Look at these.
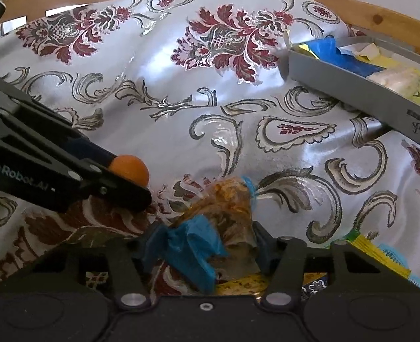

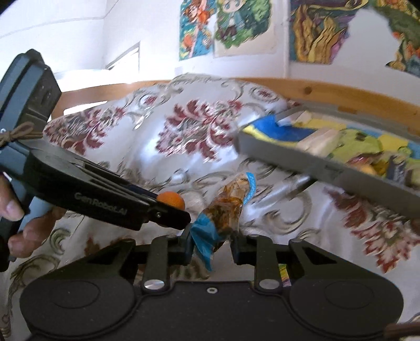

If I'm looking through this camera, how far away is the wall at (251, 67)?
Depth: 55.8 centimeters.
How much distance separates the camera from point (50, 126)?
29.2 centimeters.
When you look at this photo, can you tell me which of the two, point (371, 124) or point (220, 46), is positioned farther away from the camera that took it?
Point (220, 46), I'd say.
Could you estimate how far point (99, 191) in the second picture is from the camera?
The depth is 9.8 centimeters.
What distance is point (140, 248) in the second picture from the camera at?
Around 8.7 centimeters.
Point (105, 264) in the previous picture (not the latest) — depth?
Roughly 7.8 centimeters from the viewpoint.
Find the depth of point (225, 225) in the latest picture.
13.2 centimeters from the camera.
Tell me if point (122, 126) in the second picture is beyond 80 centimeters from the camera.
No
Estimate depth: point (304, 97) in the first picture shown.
Looks like 25.8 centimeters.
